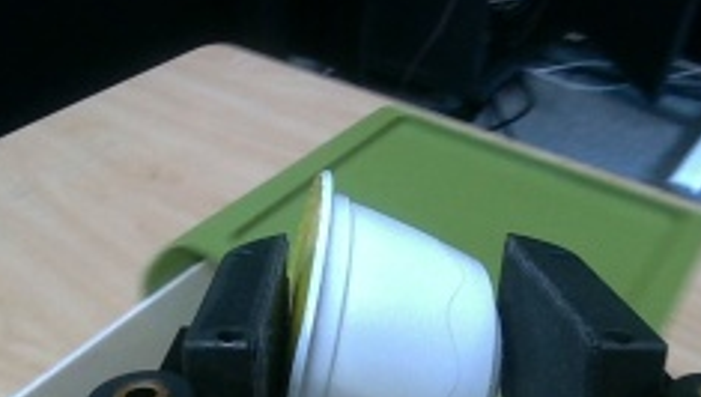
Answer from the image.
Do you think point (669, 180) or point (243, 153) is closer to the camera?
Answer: point (243, 153)
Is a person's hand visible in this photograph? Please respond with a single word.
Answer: No
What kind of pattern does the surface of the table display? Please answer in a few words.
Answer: A light wood grain
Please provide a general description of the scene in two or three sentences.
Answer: Two black gripper fingers are positioned on either side of a white, cup-shaped item with a rim, which is tilted on its side. Behind it, a green, flat object with a raised edge lies over a light wooden table. The background beyond the table is dark, with some cables visible.
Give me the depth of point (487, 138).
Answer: 270 mm
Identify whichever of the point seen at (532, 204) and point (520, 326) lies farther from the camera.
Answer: the point seen at (532, 204)
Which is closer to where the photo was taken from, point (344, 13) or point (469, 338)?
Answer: point (469, 338)
